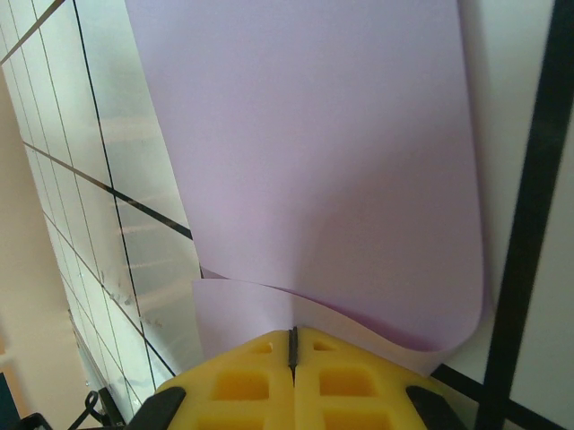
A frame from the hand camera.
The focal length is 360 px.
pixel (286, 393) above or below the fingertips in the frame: Below.
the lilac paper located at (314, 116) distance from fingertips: 2.3 in.
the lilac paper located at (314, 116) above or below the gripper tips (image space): Above.
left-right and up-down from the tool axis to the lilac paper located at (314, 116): Right by 0.1 in, then up by 2.3 in.
